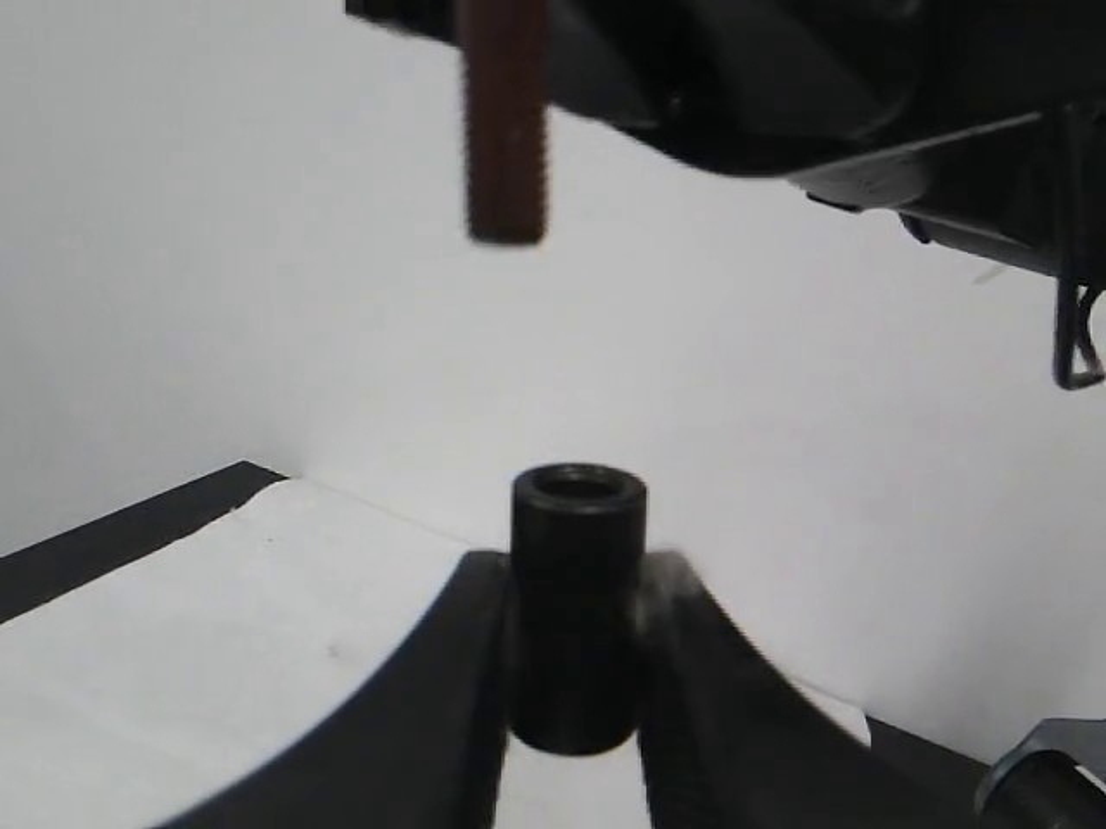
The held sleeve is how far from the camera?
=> Around 101 mm.
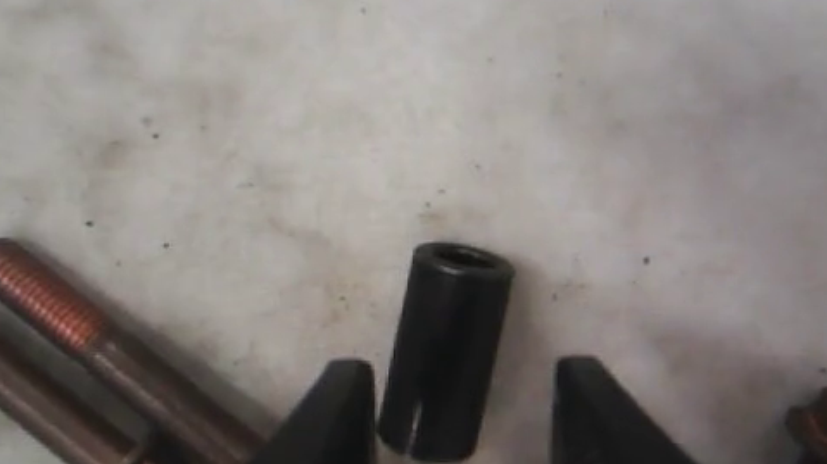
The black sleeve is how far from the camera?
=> Around 140 mm.
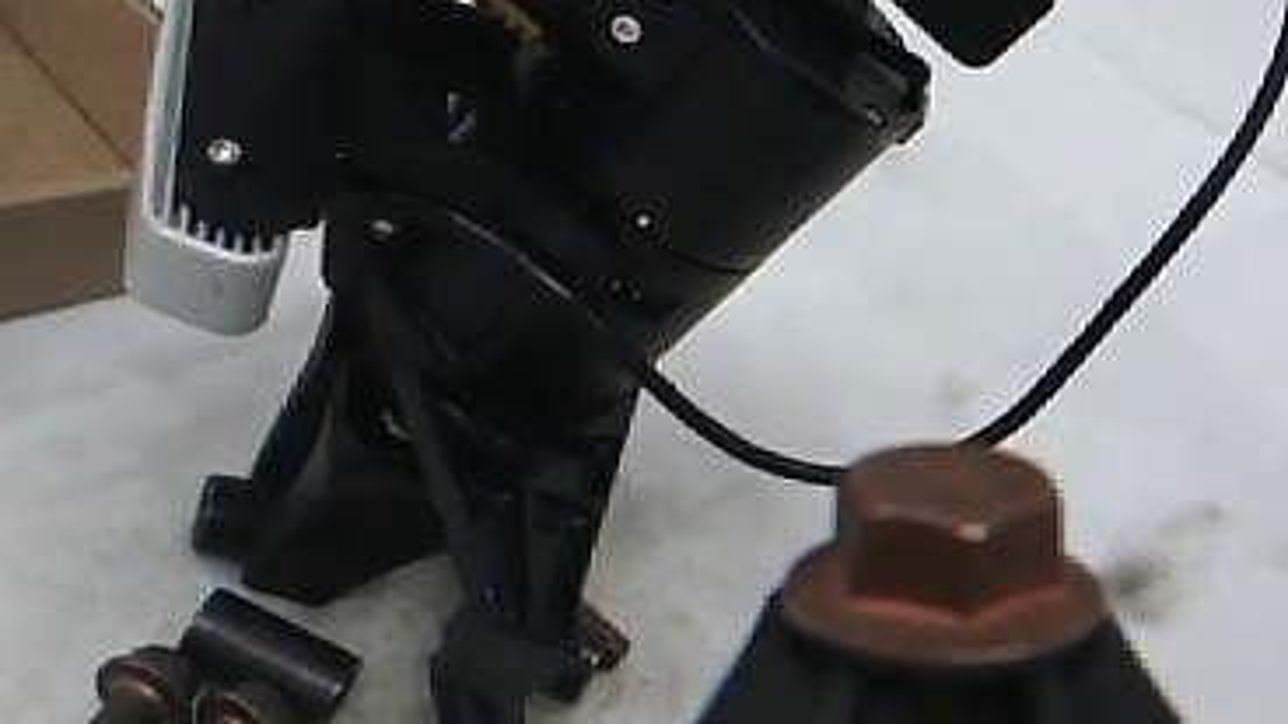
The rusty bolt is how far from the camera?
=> Around 103 mm.
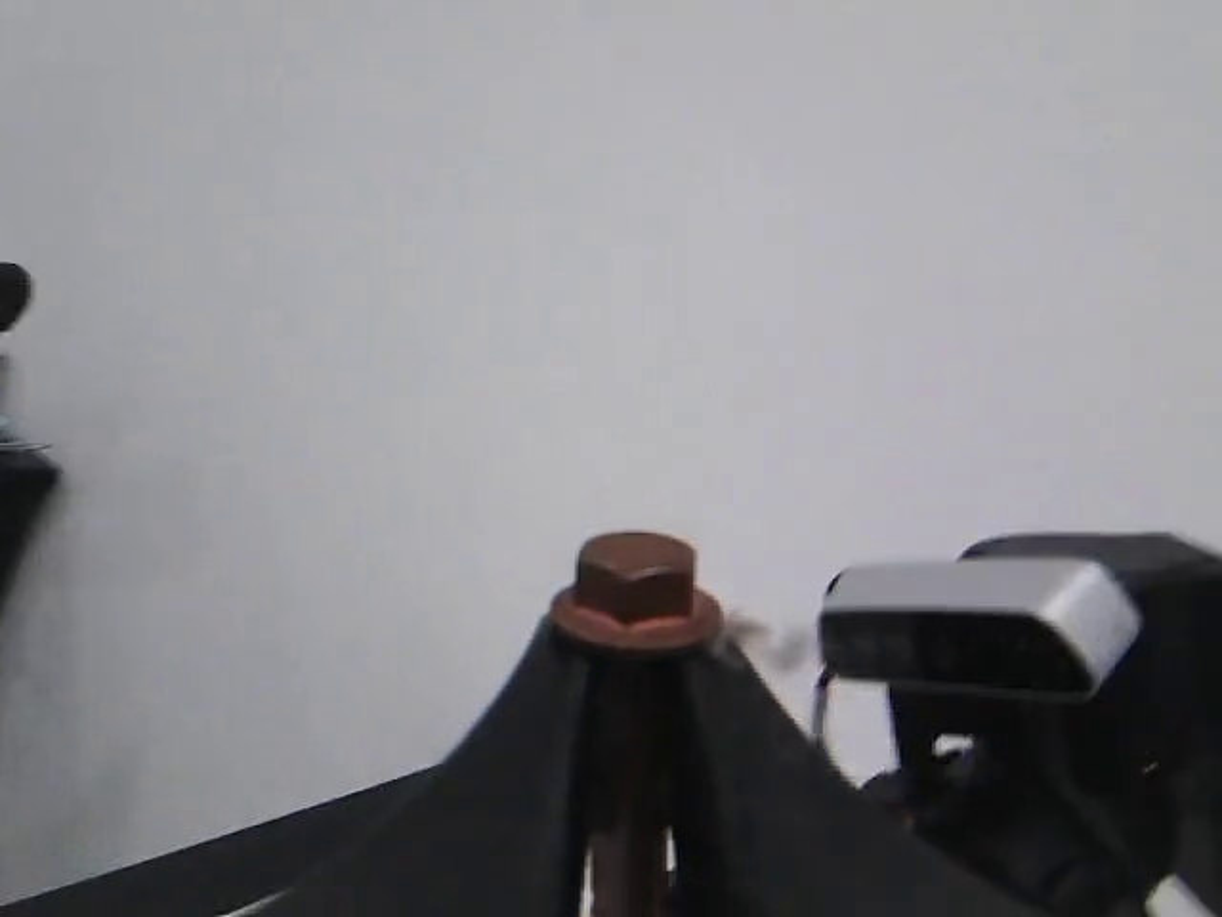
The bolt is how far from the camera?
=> Around 107 mm.
